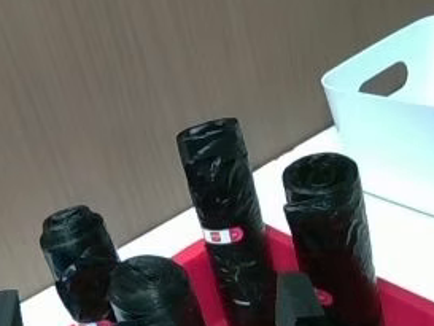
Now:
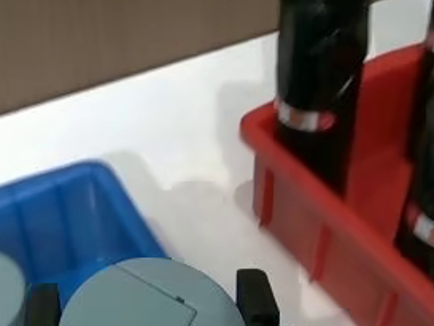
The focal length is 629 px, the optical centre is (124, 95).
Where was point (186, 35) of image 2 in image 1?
hidden
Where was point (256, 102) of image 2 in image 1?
hidden
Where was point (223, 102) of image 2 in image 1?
hidden
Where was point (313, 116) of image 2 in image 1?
out of view
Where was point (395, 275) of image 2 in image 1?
out of view
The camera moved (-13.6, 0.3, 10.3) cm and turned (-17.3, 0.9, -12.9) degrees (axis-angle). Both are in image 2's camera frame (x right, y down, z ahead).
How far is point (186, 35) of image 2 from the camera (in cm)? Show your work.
Match in image 1: hidden, so can't triangulate
Depth by eye ≈ 52.4 cm
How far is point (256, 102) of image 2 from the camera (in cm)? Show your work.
Match in image 1: hidden, so can't triangulate
Depth by eye ≈ 47.9 cm
